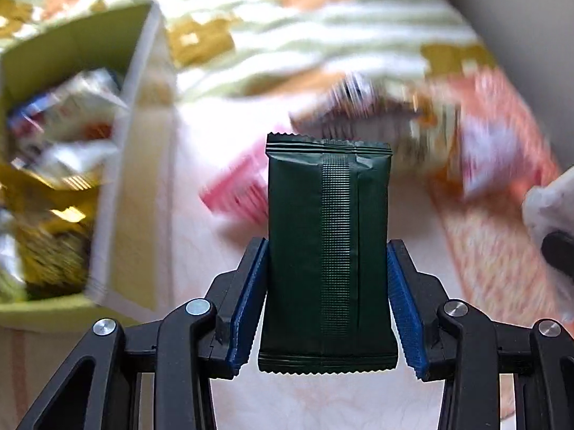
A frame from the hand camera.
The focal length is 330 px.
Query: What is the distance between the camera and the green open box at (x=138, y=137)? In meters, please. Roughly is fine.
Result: about 0.20 meters
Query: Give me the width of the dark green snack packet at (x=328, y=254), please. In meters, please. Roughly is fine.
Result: about 0.04 meters
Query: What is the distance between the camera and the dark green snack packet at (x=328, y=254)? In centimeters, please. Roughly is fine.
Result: about 11 centimeters
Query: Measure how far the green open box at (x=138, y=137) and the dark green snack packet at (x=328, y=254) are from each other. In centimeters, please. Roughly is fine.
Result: about 17 centimeters
